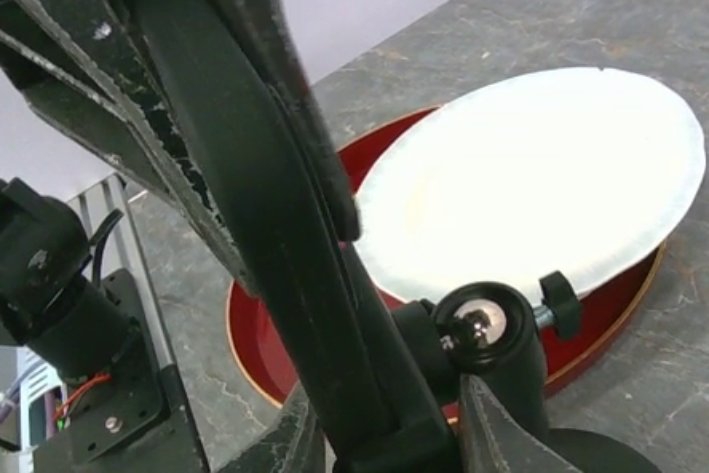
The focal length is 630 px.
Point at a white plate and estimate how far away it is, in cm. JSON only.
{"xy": [542, 178], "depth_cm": 40.3}
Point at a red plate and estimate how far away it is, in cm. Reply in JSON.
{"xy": [602, 341], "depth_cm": 31.4}
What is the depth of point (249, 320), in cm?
44.4
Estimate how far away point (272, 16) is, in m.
0.11
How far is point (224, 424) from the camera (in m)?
0.41
